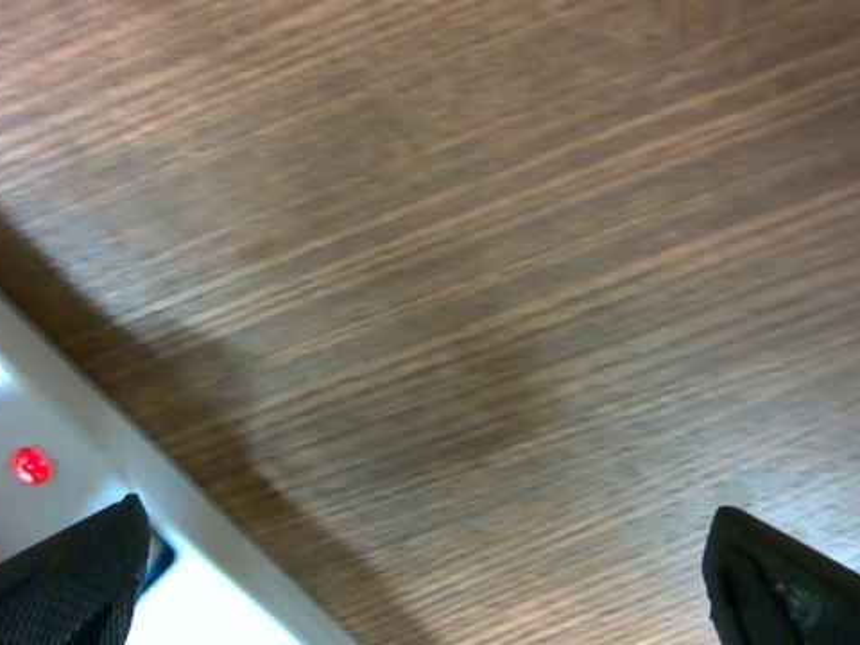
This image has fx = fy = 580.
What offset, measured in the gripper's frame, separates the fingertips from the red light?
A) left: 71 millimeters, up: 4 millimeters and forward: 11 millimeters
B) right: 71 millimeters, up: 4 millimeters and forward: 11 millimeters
A
